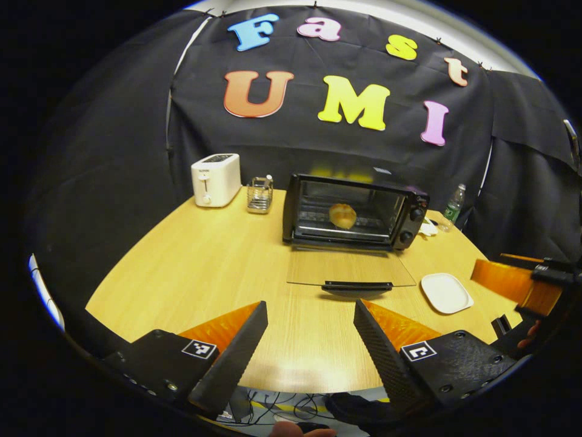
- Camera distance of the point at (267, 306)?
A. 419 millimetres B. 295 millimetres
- B.
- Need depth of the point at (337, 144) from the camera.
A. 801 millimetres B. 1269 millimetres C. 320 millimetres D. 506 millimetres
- A.
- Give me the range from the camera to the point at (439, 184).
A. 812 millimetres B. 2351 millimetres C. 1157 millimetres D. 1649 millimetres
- A.
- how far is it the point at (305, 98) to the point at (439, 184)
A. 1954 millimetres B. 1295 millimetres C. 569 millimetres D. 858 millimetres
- D.
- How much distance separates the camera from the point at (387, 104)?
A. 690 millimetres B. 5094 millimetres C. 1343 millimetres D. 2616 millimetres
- A.
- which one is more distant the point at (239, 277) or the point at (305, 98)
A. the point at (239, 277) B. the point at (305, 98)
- B.
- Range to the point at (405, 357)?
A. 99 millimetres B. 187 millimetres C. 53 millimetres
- C.
